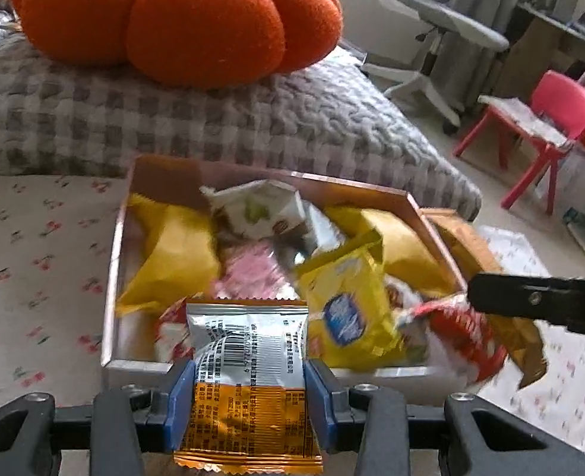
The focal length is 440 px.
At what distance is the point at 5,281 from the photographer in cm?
25.4

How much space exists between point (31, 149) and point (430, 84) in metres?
1.842

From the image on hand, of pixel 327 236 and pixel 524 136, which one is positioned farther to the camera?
pixel 524 136

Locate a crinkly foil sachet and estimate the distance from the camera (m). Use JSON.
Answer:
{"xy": [247, 385], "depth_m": 0.142}

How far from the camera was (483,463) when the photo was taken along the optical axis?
0.065 metres

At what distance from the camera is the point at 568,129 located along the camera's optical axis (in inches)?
55.39

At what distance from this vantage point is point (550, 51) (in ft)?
6.253

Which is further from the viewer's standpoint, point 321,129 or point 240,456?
point 321,129

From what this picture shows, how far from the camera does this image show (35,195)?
1.053 ft

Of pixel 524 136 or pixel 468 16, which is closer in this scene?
pixel 524 136

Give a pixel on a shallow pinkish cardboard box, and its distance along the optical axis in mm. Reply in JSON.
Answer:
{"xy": [111, 278], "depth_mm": 228}

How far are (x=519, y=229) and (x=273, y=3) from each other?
4.088ft

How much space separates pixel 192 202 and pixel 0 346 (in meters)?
0.193

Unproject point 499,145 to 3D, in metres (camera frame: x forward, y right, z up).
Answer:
(1.729, 0.896, 0.404)

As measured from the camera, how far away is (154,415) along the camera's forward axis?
0.313ft

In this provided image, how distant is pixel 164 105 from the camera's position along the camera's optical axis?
37.7 centimetres

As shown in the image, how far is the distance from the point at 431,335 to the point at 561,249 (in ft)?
4.491

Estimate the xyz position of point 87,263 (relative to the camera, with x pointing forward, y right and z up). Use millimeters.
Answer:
(288, -145, -17)

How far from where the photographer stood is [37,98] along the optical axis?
327 millimetres
